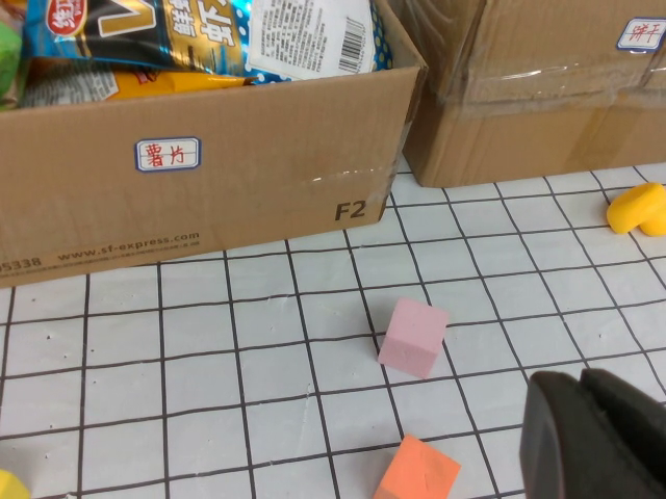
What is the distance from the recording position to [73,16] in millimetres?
327

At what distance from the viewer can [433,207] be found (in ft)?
1.71

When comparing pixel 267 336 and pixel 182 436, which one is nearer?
pixel 182 436

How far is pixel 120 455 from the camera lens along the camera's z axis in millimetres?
363

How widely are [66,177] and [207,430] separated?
17.0cm

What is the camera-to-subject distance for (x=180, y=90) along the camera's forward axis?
35.2cm

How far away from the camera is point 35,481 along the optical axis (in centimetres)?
34.9

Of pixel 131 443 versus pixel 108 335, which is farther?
pixel 108 335

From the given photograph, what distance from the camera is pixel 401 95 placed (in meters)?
0.40

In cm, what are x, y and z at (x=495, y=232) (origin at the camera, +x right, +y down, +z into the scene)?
(13.6, -2.1, 51.1)

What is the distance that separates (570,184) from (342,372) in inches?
11.28

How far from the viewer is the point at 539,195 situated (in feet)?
1.78

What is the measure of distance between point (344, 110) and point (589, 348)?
24.0 centimetres

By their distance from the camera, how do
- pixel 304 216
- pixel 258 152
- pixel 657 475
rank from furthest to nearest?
pixel 304 216 > pixel 258 152 > pixel 657 475

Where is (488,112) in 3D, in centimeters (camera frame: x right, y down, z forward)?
(11.8, -10.7, 46.7)

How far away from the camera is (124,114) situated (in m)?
0.34

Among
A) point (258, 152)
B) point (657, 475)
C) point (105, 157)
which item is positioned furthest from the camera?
point (258, 152)

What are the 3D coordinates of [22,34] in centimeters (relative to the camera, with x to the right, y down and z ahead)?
(-15.3, -11.2, 31.7)

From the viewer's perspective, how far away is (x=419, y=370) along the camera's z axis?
0.41m

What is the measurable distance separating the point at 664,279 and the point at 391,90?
276 millimetres

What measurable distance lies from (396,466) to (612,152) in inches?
14.21

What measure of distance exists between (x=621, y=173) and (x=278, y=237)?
12.81 inches

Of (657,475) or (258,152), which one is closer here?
(657,475)
